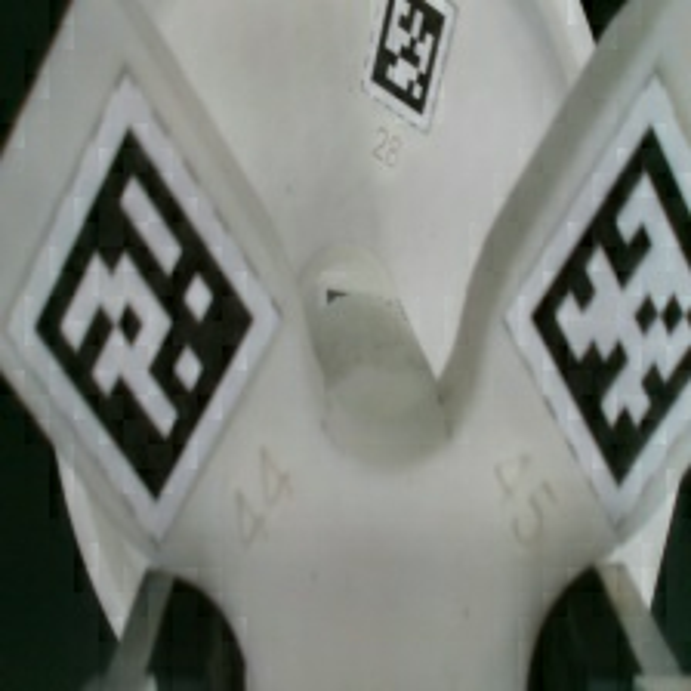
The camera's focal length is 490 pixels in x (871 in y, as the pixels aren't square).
Input: When you look at this picture and think about how far things are from the camera, which would you say is nearer, the surface at (396, 137) or the surface at (637, 279)?
Output: the surface at (637, 279)
Input: What's the depth of the surface at (504, 535) in this frame?
Output: 7 centimetres
Input: Range to the surface at (91, 177)?
Output: 6 centimetres
Input: How far does the surface at (504, 535) sit from the surface at (658, 245)?
Output: 3 centimetres
